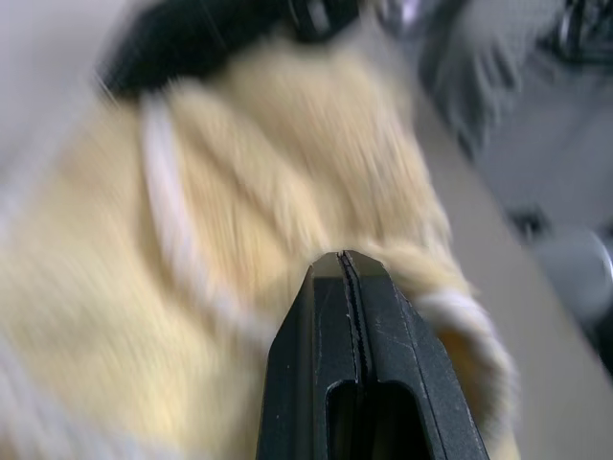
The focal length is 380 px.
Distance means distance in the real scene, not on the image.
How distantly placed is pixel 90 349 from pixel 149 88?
85 millimetres

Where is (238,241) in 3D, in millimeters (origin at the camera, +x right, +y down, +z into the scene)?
(-19, 2, 101)

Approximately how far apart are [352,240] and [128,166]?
0.067 meters

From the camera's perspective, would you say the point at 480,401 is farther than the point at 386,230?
No

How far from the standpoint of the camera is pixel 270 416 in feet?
0.181

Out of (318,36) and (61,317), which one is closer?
(61,317)

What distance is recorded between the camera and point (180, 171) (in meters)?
0.108

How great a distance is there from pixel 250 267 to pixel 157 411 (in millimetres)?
38

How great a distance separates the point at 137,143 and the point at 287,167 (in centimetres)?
4.5

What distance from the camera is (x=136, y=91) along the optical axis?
122 millimetres

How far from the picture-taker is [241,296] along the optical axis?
0.303ft

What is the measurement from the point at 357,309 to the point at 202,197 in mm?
58

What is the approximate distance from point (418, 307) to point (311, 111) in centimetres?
6.8

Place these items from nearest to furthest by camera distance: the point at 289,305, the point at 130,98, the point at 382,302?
the point at 382,302
the point at 289,305
the point at 130,98

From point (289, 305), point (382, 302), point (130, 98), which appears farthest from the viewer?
point (130, 98)

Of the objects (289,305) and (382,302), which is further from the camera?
(289,305)

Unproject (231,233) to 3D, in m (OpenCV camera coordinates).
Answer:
(-0.021, 0.000, 0.102)

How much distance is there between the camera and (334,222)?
10.6 cm

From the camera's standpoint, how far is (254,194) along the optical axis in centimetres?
10.8

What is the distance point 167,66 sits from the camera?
0.391 feet

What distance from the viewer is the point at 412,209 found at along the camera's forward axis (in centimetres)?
10.6

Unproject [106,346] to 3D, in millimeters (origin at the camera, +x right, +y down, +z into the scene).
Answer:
(-41, 23, 76)

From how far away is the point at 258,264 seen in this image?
98 mm
